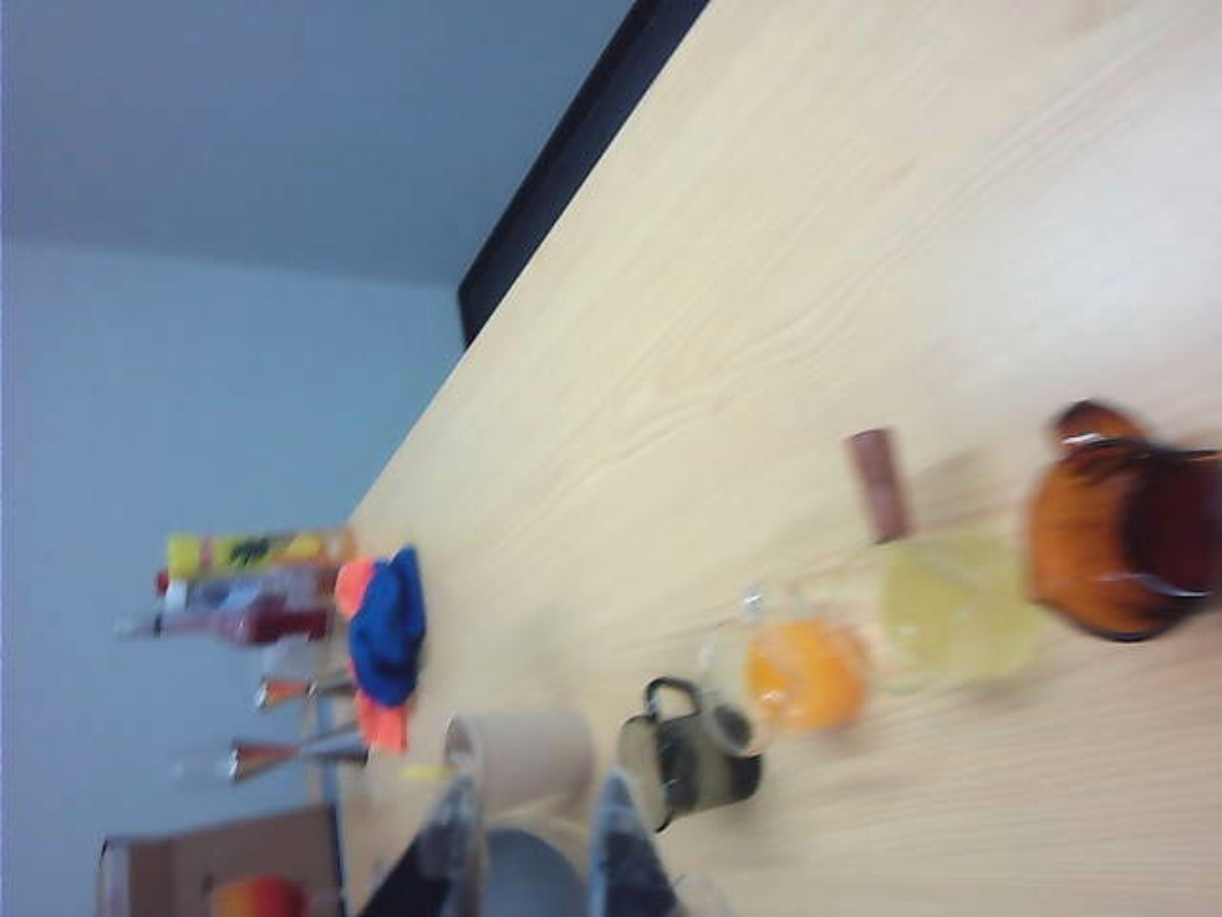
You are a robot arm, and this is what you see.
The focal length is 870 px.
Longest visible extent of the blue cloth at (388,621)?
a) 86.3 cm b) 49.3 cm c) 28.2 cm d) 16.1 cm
d) 16.1 cm
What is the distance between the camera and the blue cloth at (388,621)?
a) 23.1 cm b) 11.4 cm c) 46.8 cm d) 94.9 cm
d) 94.9 cm
